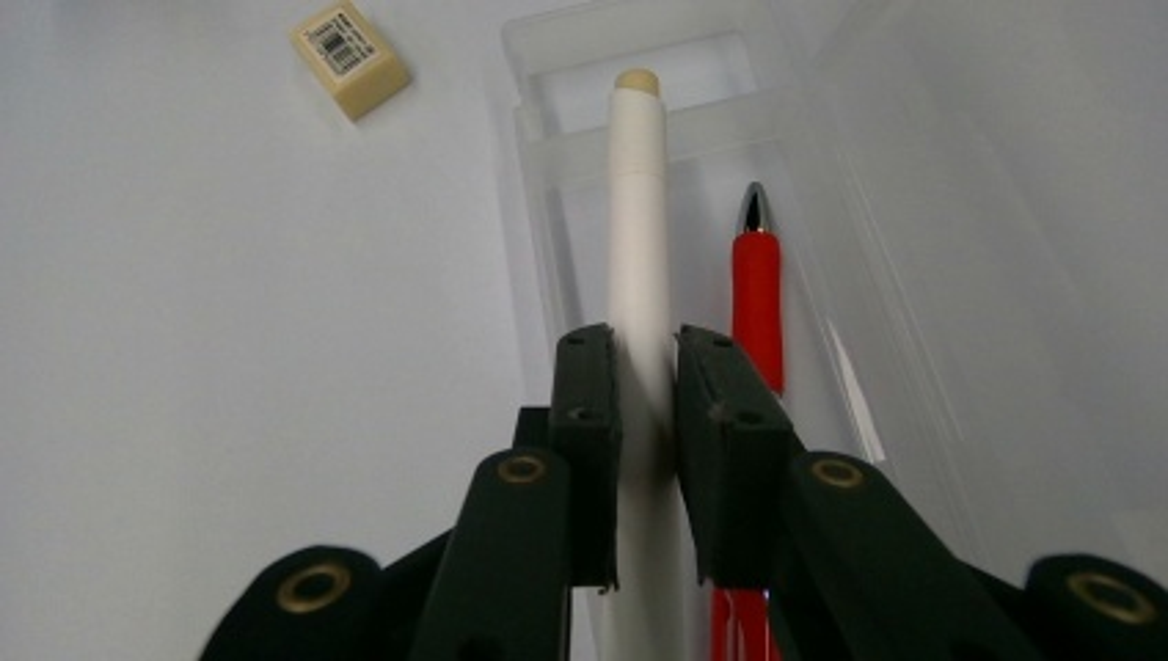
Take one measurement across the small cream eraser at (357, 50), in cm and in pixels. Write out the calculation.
Actual span ≈ 2.1 cm
Edge pixels: (321, 78), (378, 35)
Span in the image = sqrt((378 - 321)^2 + (78 - 35)^2) = 71 px
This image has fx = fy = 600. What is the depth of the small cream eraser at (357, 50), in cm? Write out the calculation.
Depth = focal length * actual span / span in the image = 600 * 2.1 / 71 = 17.7 cm
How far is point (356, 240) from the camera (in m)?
0.17
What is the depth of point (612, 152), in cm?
10.2
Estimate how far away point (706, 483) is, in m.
0.07
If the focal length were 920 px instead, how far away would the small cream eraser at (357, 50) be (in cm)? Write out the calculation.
Depth = focal length * actual span / span in the image = 920 * 2.1 / 71 = 27.2 cm
